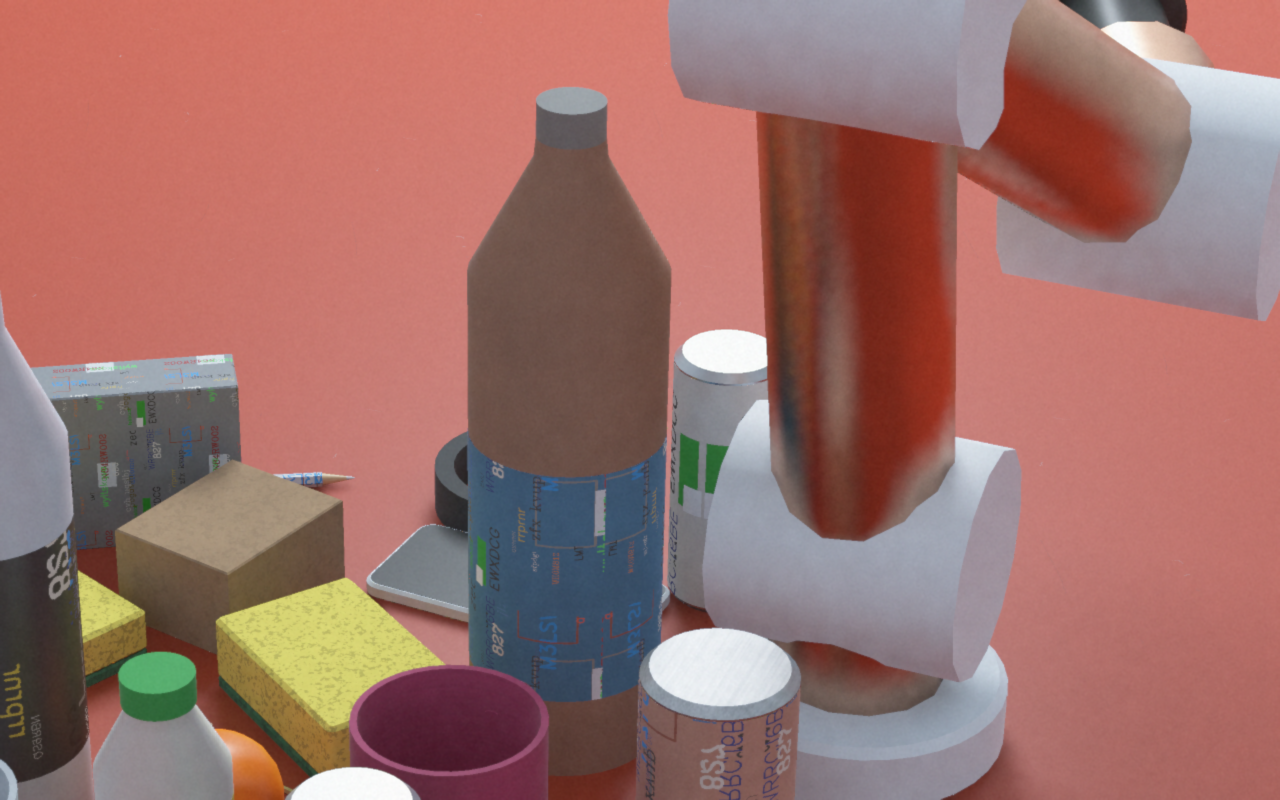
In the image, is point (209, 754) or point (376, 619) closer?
point (209, 754)

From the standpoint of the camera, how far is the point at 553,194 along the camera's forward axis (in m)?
1.300

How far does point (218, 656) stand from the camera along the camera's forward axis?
1.456m

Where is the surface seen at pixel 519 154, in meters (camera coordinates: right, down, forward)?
(-0.079, -0.160, 2.029)

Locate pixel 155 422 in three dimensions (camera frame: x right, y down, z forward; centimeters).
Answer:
(-24.1, 1.1, 154.8)

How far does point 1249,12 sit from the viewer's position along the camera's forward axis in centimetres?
228.9

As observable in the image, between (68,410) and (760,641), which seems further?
(68,410)

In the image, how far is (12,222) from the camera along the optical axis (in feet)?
6.295

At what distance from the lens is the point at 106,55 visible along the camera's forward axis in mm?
2165

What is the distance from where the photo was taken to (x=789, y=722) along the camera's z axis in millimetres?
1259

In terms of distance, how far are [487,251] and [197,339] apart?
501 mm

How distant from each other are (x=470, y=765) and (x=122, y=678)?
0.163 m

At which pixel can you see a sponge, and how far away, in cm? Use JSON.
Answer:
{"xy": [312, 666], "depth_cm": 141.5}

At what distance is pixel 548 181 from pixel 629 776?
285mm

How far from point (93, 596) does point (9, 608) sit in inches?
7.76

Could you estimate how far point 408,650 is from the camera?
56.23 inches

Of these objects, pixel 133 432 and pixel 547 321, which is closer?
pixel 547 321

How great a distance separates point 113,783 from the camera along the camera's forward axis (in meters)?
1.219

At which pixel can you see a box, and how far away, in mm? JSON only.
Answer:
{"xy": [227, 550], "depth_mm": 1481}
